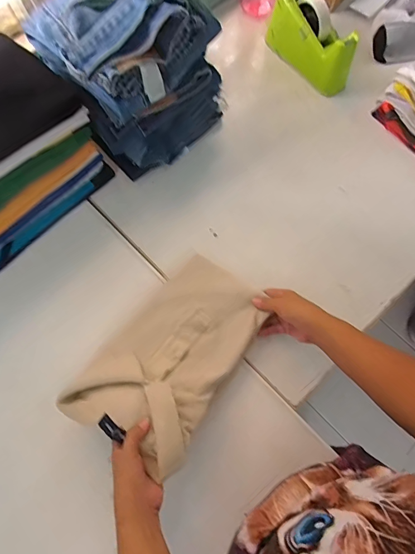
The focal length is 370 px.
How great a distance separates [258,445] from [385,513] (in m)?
0.32

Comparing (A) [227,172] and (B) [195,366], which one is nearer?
(B) [195,366]

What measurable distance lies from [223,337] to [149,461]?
196mm

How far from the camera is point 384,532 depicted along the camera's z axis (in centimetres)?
26.3

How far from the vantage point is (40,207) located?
2.071 ft

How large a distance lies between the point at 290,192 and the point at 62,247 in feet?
1.43

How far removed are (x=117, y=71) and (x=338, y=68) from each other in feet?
1.54

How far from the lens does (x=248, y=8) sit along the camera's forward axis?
0.86 meters

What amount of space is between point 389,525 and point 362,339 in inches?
8.90

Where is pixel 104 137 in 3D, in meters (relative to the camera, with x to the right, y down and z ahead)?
(-0.176, -0.237, 0.629)

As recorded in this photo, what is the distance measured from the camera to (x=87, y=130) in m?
0.61

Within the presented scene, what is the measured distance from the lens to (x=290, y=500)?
0.42 m

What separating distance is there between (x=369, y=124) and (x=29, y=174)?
2.178 feet

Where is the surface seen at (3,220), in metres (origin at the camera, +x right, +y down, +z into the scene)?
(-0.329, -0.091, 0.593)

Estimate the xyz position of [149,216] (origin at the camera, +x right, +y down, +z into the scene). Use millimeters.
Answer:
(-108, -113, 694)

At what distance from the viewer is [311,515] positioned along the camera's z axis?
33.3 cm

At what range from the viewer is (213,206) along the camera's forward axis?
706mm

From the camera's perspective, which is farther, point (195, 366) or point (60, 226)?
point (60, 226)

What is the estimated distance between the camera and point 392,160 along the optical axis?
0.74 m

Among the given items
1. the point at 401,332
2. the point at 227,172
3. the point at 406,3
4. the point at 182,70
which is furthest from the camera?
the point at 401,332

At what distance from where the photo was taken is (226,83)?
0.80 meters

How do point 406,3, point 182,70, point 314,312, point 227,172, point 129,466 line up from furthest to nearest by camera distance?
point 406,3
point 227,172
point 182,70
point 314,312
point 129,466

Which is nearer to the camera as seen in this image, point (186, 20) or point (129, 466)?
point (129, 466)
